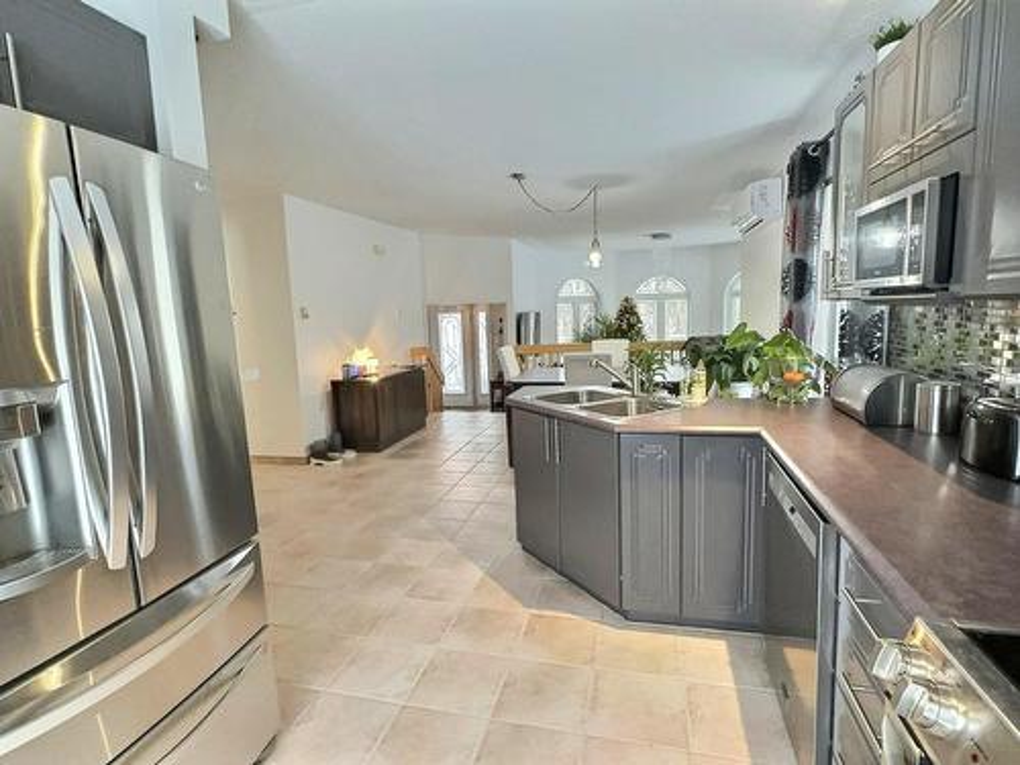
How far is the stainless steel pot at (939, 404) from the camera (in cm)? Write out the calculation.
Opposite edges: (937, 380), (937, 435)
Actual size ≈ 19.1 cm
Size in the image = 435 − 380 = 55 px
Focal length ≈ 560 px
Distance = focal length × actual size / size in the image = 560 × 19.1 / 55 = 194.5 cm
